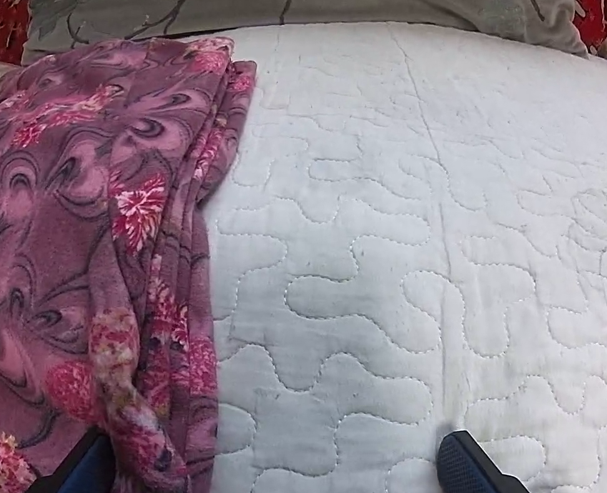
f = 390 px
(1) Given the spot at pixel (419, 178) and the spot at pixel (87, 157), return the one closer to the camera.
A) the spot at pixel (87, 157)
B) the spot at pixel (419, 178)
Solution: A
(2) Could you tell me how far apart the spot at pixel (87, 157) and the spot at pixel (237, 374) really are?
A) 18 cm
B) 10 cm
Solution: B
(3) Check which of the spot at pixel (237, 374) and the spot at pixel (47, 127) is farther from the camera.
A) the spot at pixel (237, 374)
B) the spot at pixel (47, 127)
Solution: B
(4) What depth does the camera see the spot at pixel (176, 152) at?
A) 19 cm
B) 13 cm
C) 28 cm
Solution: B
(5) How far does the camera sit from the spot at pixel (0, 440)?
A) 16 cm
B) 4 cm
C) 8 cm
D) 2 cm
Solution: C
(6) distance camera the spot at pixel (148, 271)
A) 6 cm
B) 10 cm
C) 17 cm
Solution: B
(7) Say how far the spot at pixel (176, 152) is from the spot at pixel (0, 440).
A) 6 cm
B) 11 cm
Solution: B
